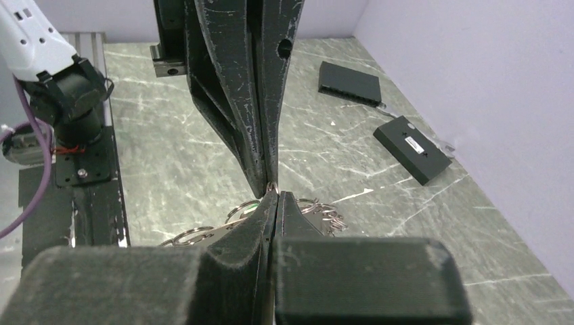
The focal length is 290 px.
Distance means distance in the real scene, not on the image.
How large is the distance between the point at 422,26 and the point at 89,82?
73.4 cm

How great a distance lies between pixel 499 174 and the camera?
634 mm

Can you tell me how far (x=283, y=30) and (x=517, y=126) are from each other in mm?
647

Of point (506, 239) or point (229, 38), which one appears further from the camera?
point (506, 239)

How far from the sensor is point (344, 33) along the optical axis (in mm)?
948

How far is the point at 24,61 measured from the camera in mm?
344

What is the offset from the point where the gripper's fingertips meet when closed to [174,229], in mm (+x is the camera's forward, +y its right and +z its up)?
(296, -173, -86)

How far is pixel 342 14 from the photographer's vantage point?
0.881 metres

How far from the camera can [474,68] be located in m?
0.644

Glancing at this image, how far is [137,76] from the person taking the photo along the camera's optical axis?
2.002ft

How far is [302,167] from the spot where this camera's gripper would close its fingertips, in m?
0.426

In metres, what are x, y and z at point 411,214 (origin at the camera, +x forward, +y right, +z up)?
(0.574, 0.235, -0.104)

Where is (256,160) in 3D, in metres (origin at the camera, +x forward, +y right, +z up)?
(0.155, -0.019, 0.000)

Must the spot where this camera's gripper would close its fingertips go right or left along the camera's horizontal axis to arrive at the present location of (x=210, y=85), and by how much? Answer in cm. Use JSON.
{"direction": "left", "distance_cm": 4.0}

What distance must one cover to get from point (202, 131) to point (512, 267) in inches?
25.69

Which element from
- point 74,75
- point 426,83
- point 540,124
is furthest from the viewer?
point 426,83

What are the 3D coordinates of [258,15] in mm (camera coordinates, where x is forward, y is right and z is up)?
(126, -14, 63)

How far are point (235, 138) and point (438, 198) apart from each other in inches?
22.33

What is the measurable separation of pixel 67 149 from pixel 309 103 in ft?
1.557

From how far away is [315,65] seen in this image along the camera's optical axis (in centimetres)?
78.8

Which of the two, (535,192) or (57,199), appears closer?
(57,199)

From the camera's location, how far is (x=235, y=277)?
46 mm

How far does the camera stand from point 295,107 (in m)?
0.670

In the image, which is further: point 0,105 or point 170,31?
point 0,105

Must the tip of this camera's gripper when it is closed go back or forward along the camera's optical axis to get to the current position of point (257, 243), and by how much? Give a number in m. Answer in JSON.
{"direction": "back", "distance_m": 0.069}

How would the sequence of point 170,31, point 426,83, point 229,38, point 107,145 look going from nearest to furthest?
1. point 229,38
2. point 170,31
3. point 107,145
4. point 426,83

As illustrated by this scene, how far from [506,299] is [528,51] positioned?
0.461 meters
